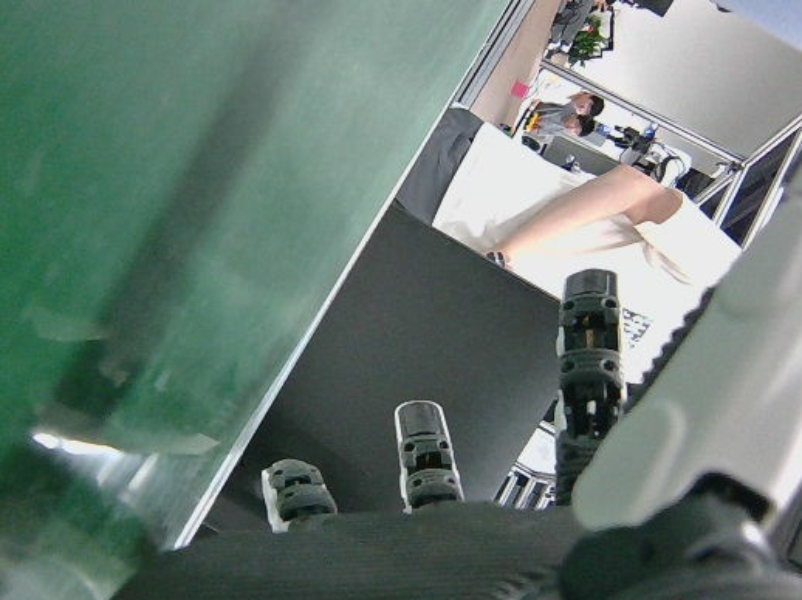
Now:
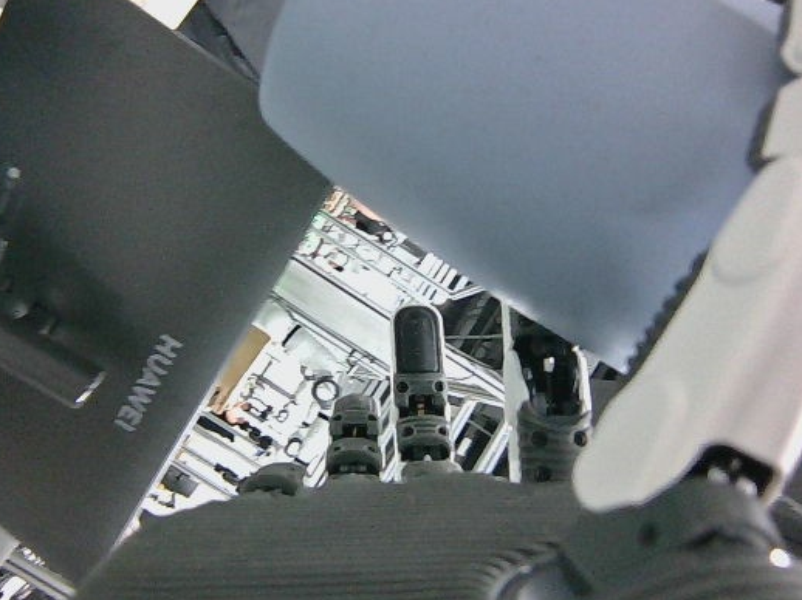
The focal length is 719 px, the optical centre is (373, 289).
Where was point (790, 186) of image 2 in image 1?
moved
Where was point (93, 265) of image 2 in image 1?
[328, 441]
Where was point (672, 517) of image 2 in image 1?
on the gripper
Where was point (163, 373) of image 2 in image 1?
hidden
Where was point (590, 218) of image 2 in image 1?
out of view
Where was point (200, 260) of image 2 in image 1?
hidden
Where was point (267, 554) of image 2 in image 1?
on the gripper
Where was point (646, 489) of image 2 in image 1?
on the gripper
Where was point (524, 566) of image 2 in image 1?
on the gripper
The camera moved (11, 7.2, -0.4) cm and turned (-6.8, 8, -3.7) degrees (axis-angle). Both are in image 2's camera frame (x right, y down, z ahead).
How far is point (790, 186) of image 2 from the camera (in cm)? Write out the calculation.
Same point in image 1: it moved, so can't triangulate
Estimated depth ≈ 7.3 cm
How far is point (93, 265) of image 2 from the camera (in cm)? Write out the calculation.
Same point in image 1: (328, 441)
Lens distortion: small
Without the rotation = (328, 441) rotated by (6.8, -8, 3.7) degrees = (220, 349)
Parallax in x = 220 - 93 = 127 px
Pixels from centre = 220 - 373 = -153 px
Depth = (focal length · move right - pixels from centre · move ahead) / parallax = (719 · 11 - (-153) · (-0.4)) / 127 = (7909 - 61.2) / 127 = 7847.8 / 127 = 61.8 cm
